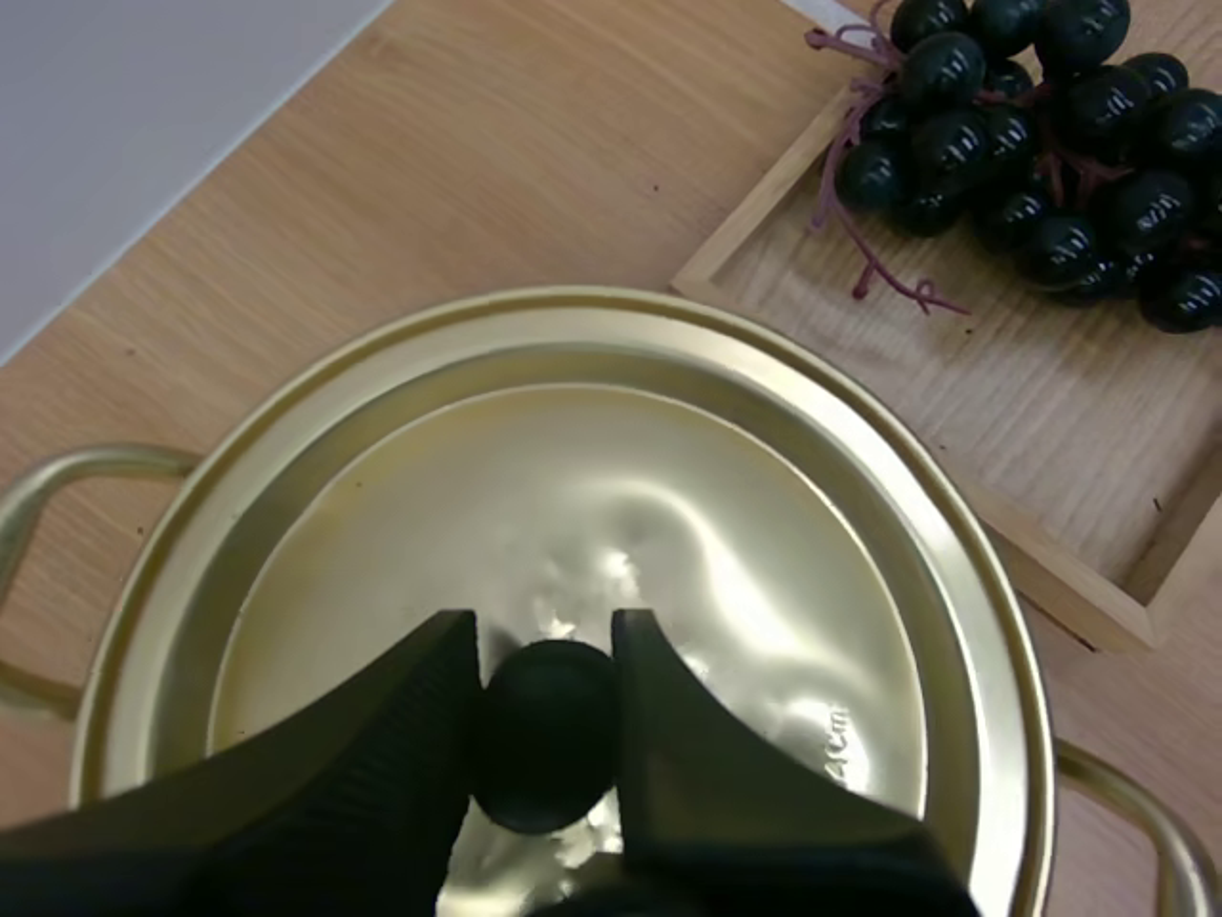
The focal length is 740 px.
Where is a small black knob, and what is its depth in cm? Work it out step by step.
Location: (543, 755)
Edges: (545, 640), (545, 833)
Size in pixels = 833 − 640 = 193 px
True size ≈ 2.9 cm
Depth = focal length × true size ÷ size in pixels = 740 × 2.9 ÷ 193 = 11.1 cm
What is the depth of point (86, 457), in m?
0.14
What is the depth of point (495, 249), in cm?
23.8
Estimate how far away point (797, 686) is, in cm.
14.0
